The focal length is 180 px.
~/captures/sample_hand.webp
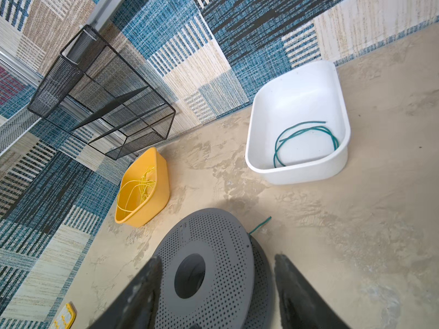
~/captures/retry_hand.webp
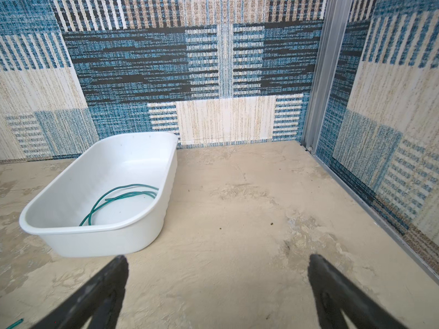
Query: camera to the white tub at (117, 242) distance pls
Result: 21.5 cm
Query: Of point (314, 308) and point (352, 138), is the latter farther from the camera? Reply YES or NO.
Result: YES
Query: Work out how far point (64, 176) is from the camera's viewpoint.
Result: 27.9 cm
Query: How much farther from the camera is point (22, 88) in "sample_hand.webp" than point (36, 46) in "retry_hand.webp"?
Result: 26.5 cm
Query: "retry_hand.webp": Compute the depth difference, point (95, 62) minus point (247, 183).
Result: 5.5 cm
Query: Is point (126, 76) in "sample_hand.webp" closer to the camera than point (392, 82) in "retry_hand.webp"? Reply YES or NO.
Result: NO
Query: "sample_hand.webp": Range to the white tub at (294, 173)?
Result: 28.9 cm
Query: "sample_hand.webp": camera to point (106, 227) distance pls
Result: 66.3 cm
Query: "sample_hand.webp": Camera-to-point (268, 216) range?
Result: 32.8 cm
